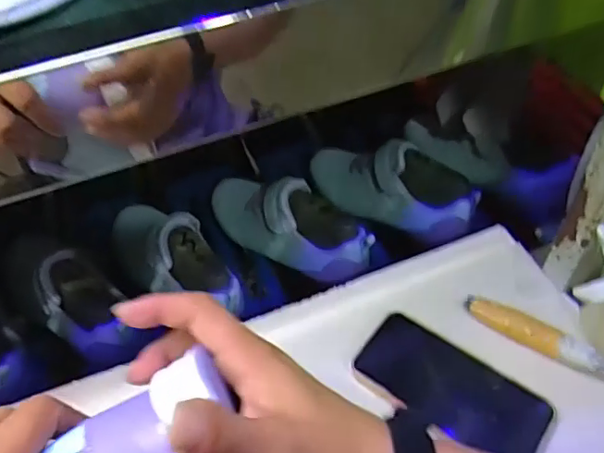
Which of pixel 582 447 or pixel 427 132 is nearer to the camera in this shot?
pixel 582 447

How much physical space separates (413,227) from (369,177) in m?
0.09

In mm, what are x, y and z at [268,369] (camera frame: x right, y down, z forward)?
(-16, 70, 264)

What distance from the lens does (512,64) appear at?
0.65 meters

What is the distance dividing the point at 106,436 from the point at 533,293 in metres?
0.43

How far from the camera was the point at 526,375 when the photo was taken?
48.7cm

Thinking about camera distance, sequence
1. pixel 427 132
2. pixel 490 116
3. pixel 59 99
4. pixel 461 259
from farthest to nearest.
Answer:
1. pixel 427 132
2. pixel 490 116
3. pixel 461 259
4. pixel 59 99

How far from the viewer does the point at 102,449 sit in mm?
247

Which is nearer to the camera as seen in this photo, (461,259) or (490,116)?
(461,259)

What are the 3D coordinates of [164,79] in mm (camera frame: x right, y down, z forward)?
(-129, -138, 506)

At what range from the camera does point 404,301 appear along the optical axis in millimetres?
535

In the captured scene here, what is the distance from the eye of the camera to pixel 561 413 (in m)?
0.47

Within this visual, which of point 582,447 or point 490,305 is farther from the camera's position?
point 490,305

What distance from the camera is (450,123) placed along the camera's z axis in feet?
2.43

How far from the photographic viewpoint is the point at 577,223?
48.7 centimetres

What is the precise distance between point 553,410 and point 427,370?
10.7cm

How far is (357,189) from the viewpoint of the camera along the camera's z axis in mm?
713

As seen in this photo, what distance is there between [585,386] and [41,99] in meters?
0.55

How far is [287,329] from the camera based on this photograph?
1.760 ft

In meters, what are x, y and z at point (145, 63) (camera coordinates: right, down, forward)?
(-0.143, -0.150, 0.494)

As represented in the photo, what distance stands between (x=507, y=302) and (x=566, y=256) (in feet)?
0.23

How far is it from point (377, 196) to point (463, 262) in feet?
0.57

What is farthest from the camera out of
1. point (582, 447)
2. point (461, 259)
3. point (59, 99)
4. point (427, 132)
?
point (427, 132)
